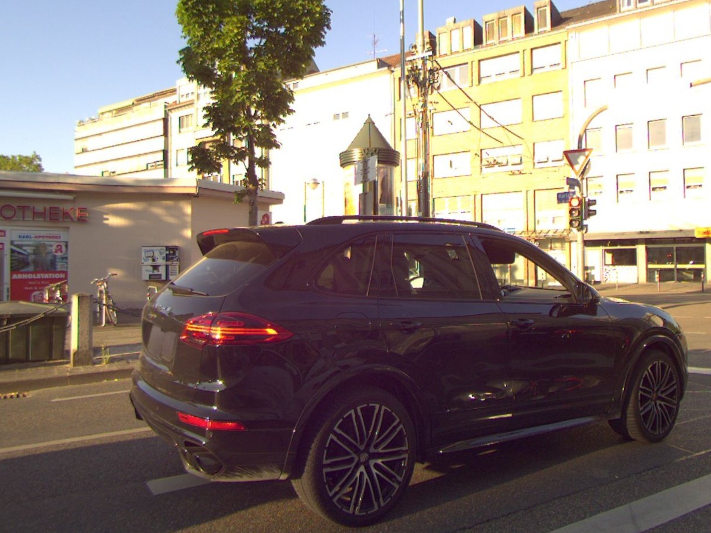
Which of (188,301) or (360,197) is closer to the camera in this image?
(188,301)

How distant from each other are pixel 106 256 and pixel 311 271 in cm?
1627

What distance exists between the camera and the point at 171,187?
17.7 metres

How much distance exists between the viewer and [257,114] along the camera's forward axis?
1018 cm

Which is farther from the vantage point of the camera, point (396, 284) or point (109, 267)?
point (109, 267)

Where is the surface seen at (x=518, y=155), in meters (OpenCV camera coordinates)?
(11.27, -7.40, 39.46)

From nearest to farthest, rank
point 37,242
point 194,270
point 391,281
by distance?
point 194,270
point 391,281
point 37,242

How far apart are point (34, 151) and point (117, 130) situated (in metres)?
22.7

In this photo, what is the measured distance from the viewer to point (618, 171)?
36251 mm

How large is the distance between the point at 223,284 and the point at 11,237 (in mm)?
16340

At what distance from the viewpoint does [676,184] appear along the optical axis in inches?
1354

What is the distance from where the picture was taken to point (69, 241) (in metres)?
17.1

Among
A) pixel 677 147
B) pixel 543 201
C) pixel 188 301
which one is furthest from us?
pixel 543 201

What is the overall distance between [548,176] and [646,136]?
6.13m

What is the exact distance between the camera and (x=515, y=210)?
39.8m

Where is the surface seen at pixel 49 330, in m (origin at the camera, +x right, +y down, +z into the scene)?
(-4.68, 0.93, 8.54)

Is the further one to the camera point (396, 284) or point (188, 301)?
point (396, 284)

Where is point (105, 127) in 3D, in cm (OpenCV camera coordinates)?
(-2905, -1552, 6435)

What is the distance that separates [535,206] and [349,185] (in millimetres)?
26910

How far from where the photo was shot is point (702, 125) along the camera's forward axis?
3365 cm

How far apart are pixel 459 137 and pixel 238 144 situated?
33.8 m

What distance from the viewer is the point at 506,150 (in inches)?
1577

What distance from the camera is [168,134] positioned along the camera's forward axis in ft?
192
